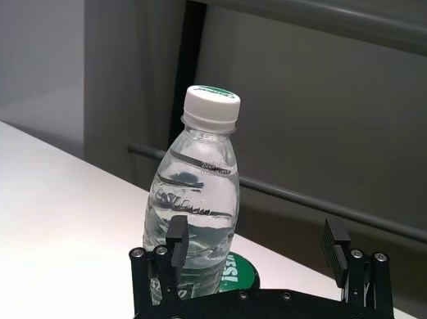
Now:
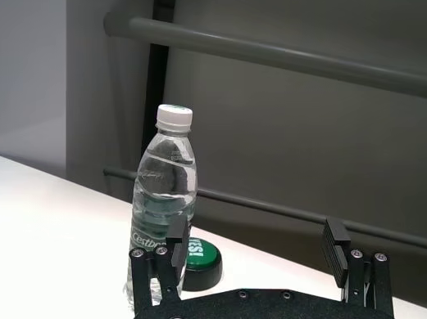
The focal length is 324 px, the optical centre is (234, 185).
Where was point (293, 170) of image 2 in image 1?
[341, 158]
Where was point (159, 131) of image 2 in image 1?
[187, 127]
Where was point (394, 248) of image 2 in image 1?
out of view
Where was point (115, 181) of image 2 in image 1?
[141, 160]
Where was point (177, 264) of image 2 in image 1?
on the gripper
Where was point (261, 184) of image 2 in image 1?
[302, 171]
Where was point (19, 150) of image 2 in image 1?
[33, 120]
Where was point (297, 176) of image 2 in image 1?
[345, 165]
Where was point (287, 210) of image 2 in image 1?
[332, 207]
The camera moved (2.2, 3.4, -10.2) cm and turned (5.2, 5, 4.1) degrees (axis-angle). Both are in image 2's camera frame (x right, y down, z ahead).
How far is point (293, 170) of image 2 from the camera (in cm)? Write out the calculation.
Same point in image 1: (341, 158)
Lens distortion: small
With the camera's turn undone = (341, 158) rotated by (-5.2, -5, -4.1) degrees = (309, 181)
Disparity in x = 309 - 293 = 16 px
Pixels from centre = 309 - 234 = 75 px
Depth = (focal length * move right - pixels from centre * move ahead) / disparity = (324 * 2.2 - 75 * (-10.2)) / 16 = (712.8 - (-765)) / 16 = 1477.8 / 16 = 92.4 cm
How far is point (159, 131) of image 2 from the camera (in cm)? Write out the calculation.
Same point in image 1: (187, 127)
Lens distortion: small
With the camera's turn undone = (187, 127) rotated by (-5.2, -5, -4.1) degrees = (155, 161)
Disparity in y = 161 - 131 = 30 px
Pixels from centre = 161 - 185 = -24 px
Depth = (focal length * move down - pixels from centre * move ahead) / disparity = (324 * 3.4 - (-24) * (-10.2)) / 30 = (1101.6 - 244.8) / 30 = 856.8 / 30 = 28.6 cm
